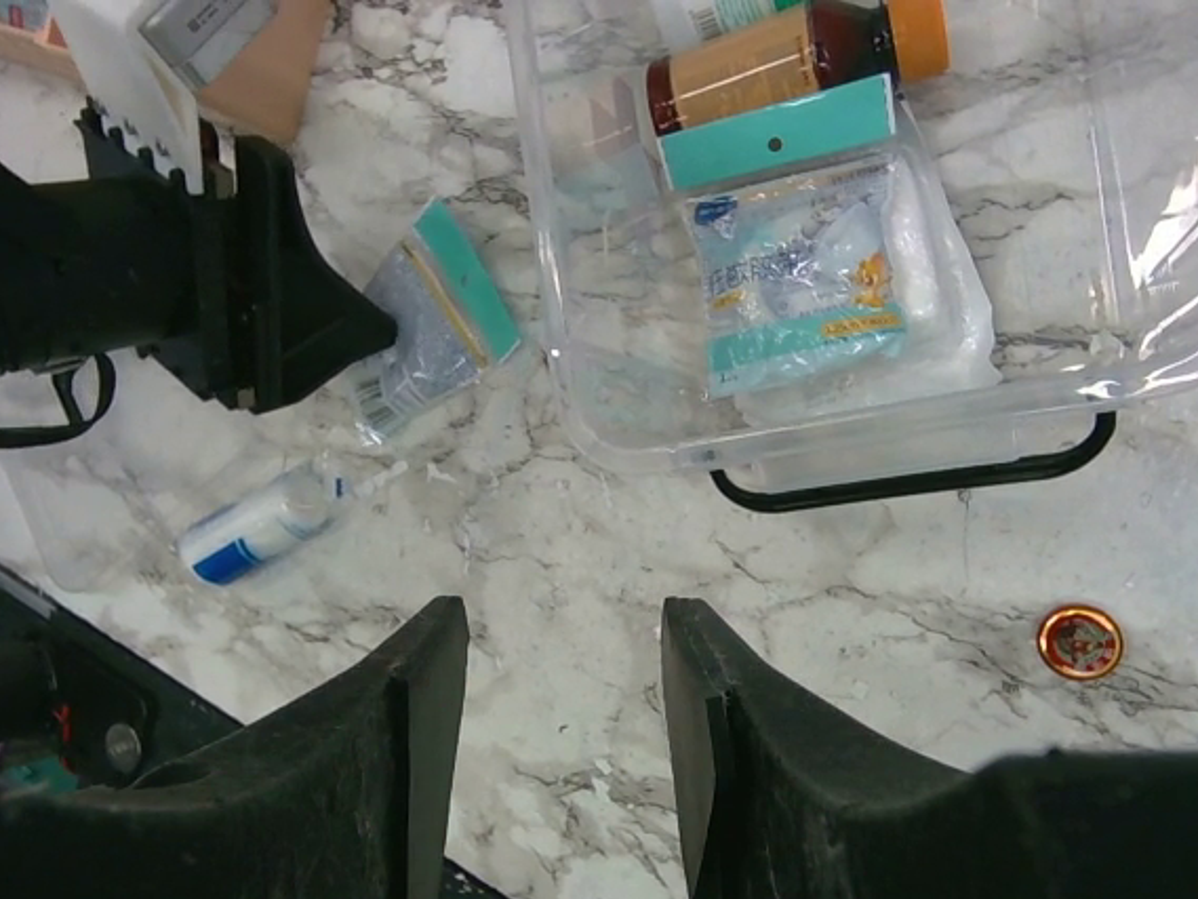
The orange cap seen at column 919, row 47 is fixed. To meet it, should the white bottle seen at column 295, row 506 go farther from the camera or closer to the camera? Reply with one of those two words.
closer
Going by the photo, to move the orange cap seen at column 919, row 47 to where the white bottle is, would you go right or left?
left
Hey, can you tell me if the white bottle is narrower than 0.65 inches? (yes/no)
no
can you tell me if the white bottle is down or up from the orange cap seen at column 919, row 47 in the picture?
down
